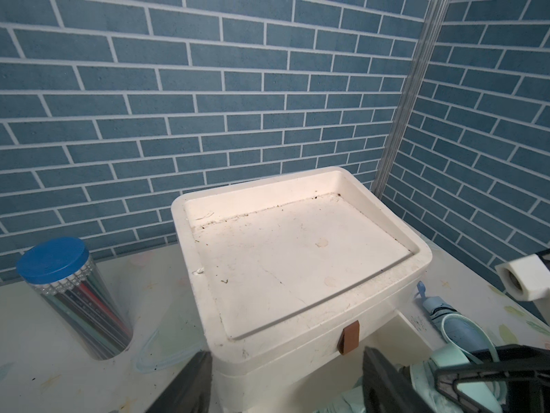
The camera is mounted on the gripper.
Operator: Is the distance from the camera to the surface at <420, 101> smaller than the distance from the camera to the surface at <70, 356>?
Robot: No.
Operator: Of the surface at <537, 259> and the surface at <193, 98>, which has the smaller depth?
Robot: The surface at <537, 259>.
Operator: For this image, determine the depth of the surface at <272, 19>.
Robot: 48.5 centimetres.
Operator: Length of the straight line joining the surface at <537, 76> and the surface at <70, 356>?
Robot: 101.9 centimetres.
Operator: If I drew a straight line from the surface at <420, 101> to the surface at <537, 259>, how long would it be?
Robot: 65.0 centimetres.
